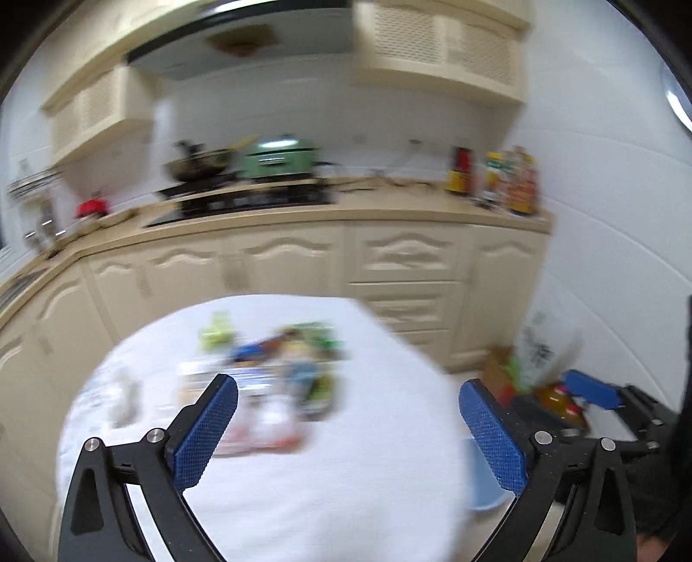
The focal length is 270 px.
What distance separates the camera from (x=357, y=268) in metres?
0.870

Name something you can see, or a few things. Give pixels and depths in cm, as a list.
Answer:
- white-covered table [346, 475]: 20.9 cm

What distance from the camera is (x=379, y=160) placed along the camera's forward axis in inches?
46.12

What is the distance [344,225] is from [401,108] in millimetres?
764

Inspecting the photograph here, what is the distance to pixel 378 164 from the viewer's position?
3.872ft

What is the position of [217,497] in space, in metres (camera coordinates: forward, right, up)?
(0.177, -0.113, -0.177)

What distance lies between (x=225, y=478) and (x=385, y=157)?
1314 mm

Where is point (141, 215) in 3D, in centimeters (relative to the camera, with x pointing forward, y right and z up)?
(101.1, -98.3, 40.9)

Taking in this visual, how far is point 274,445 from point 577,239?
3.373 feet

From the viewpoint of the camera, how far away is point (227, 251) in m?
0.815

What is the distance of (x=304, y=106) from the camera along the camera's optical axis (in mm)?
1022

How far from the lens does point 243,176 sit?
32.65 inches

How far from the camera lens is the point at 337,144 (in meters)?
1.126

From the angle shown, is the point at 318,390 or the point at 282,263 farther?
the point at 282,263

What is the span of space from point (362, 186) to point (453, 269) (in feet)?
1.688

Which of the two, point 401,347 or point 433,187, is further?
point 433,187

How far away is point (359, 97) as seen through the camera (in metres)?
1.008

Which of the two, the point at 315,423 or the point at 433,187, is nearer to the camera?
the point at 315,423
